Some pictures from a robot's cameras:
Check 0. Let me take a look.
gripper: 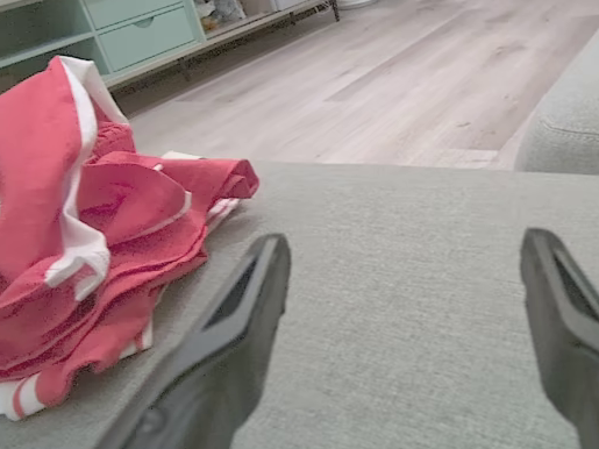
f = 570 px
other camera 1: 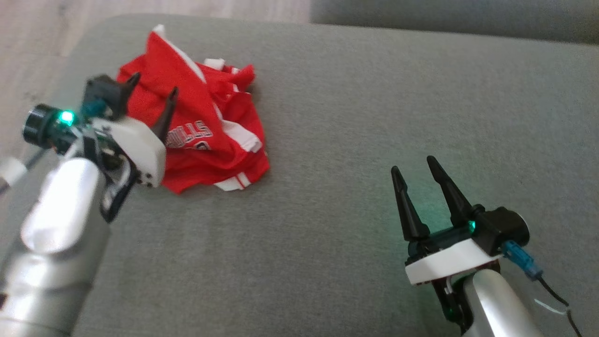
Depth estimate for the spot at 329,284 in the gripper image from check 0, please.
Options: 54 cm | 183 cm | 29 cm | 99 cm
29 cm

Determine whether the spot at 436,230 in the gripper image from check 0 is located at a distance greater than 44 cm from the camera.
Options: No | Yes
No

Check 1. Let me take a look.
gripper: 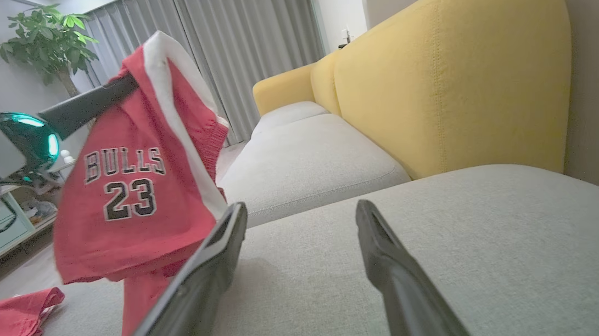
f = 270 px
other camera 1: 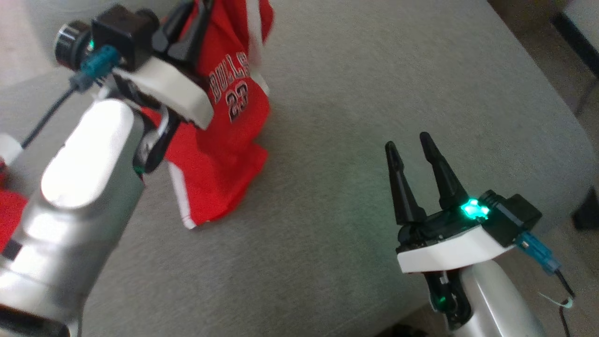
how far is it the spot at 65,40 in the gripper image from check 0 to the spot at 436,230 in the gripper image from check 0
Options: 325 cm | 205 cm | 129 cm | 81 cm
205 cm

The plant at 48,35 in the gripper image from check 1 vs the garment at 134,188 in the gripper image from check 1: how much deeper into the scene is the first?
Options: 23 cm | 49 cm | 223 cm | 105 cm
223 cm

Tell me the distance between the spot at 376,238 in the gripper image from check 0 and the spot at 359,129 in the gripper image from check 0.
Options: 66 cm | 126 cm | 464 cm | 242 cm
126 cm

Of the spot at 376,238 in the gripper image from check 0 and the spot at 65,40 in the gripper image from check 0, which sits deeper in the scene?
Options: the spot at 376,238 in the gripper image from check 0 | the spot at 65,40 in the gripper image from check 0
the spot at 65,40 in the gripper image from check 0

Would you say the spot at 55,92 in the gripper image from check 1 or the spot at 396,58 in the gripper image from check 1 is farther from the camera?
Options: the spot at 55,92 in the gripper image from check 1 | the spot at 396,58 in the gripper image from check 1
the spot at 55,92 in the gripper image from check 1

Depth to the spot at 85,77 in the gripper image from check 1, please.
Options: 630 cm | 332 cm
332 cm

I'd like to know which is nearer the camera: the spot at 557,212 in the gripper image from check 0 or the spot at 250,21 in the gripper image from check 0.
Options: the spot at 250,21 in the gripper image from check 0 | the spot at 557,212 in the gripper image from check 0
the spot at 557,212 in the gripper image from check 0

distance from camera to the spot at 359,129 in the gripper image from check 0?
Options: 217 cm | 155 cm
155 cm

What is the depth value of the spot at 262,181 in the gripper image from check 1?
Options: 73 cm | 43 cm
73 cm

